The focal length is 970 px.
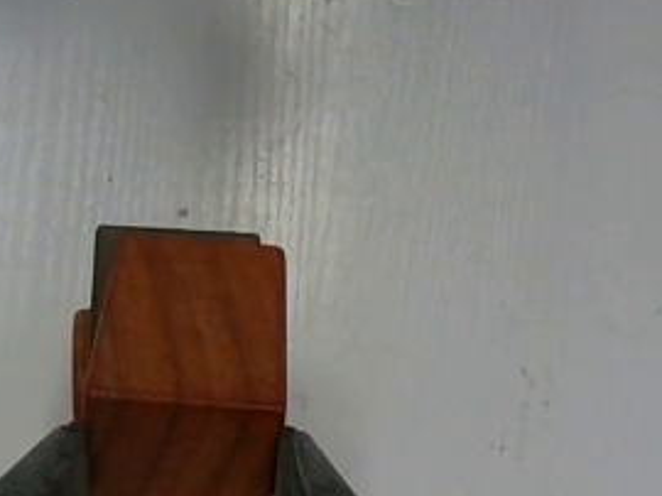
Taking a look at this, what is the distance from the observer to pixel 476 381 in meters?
0.283

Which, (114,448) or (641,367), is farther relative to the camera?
(641,367)

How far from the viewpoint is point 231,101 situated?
0.934ft

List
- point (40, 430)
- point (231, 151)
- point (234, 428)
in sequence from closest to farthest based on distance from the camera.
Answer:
point (234, 428) < point (40, 430) < point (231, 151)

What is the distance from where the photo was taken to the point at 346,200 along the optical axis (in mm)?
286

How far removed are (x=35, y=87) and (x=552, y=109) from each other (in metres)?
0.153

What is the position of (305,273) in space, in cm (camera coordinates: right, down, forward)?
(-0.8, 0.8, 27.9)

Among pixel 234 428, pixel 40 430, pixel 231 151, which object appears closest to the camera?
pixel 234 428

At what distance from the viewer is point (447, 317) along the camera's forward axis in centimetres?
28.5

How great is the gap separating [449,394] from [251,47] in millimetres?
116

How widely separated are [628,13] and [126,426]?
233mm

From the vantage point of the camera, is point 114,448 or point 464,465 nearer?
point 114,448

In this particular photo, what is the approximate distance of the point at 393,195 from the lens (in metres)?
0.288

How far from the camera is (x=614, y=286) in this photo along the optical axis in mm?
296

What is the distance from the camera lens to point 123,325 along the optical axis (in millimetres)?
145

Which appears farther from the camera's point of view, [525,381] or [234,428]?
[525,381]

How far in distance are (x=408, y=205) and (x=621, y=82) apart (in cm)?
7.7

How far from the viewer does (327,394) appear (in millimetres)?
274

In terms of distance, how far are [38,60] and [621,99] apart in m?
0.174

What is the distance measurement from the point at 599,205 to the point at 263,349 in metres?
0.180

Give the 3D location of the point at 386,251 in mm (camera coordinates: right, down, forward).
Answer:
(15, 1, 285)

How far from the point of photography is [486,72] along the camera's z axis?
0.986 ft

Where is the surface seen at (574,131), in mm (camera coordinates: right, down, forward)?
(72, -34, 302)
